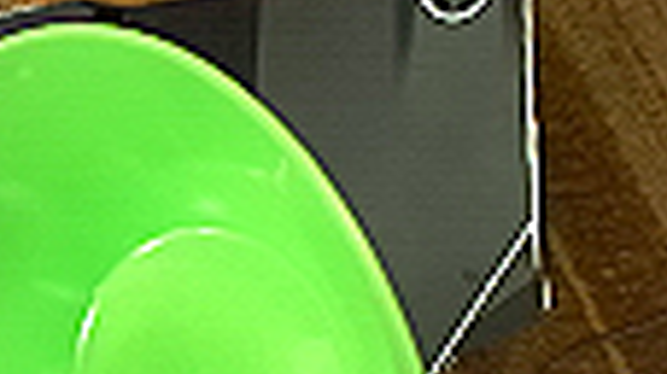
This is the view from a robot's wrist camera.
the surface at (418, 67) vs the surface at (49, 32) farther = The surface at (418, 67).
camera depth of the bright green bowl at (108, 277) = 18 cm.
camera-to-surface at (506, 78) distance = 42 cm.
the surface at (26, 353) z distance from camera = 17 cm.
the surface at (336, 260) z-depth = 13 cm.
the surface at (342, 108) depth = 45 cm.
